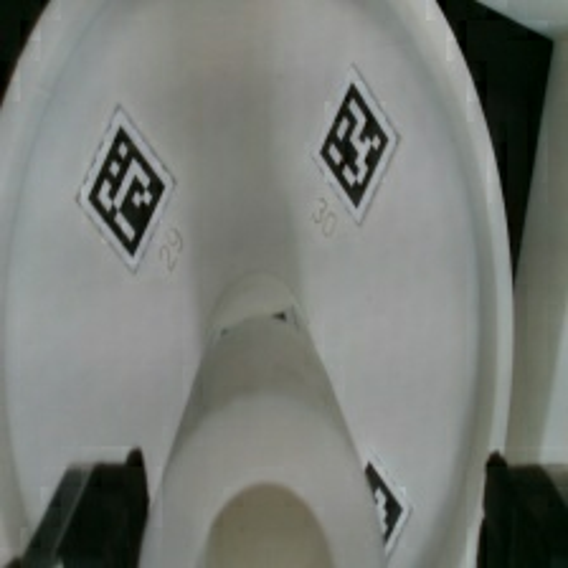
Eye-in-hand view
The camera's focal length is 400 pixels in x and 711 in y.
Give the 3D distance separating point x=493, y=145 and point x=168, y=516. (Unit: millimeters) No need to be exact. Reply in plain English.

My estimate is 159 mm.

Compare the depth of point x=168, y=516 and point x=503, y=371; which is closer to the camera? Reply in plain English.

Point x=168, y=516, by the look of it.

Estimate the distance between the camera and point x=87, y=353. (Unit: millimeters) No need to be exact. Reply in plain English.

I'd say 155 mm.

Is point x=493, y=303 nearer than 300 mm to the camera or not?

yes

